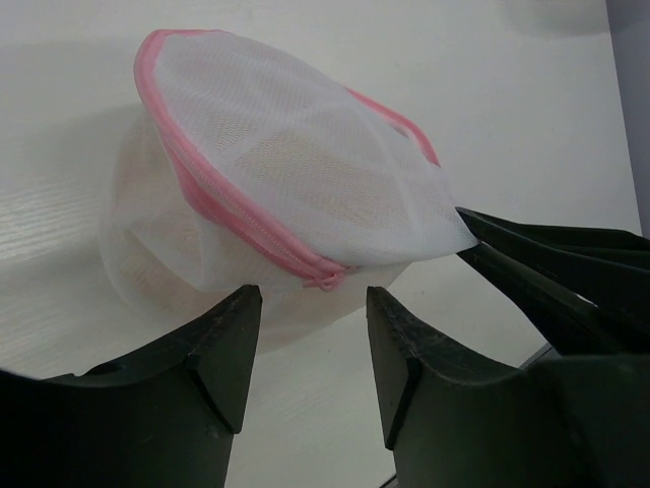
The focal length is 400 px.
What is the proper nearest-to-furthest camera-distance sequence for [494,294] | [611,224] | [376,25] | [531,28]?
[376,25] → [494,294] → [531,28] → [611,224]

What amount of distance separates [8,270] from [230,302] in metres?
0.170

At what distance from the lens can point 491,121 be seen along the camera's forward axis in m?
0.427

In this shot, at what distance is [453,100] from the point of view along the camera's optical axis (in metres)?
0.396

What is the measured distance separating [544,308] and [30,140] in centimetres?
26.7

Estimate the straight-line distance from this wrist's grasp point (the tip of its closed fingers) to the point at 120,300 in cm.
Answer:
15.4

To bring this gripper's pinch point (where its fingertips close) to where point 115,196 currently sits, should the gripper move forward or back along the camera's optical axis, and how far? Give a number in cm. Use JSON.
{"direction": "forward", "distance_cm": 8.8}

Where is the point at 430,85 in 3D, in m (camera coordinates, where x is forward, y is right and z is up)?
(0.378, 0.098, 0.157)

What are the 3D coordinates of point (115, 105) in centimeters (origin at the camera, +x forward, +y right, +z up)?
(24.0, -12.9, 8.8)

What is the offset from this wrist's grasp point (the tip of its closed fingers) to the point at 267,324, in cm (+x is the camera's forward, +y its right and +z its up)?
(13.7, -3.8, -3.8)

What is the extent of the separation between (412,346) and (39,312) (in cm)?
22.5

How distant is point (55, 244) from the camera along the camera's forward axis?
225 millimetres

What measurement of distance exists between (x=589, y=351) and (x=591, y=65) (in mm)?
570

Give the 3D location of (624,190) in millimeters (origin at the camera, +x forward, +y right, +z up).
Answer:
(592, 447, 89)

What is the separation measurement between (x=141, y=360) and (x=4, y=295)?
0.192 m

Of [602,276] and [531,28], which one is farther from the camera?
[531,28]

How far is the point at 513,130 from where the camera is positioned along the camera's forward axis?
0.449m

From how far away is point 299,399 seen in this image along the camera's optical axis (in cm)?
30.8

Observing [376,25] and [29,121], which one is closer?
[29,121]

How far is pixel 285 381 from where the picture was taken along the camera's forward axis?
0.990ft

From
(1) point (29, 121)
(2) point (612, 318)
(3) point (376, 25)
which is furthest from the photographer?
(3) point (376, 25)

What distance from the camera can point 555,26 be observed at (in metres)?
0.491

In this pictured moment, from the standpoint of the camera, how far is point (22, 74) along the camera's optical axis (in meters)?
0.216

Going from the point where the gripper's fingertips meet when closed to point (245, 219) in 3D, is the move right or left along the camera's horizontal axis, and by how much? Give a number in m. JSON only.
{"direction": "left", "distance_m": 0.022}

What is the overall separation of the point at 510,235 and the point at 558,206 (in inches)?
16.34

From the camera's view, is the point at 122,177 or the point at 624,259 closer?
the point at 624,259

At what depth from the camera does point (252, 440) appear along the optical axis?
0.288 metres
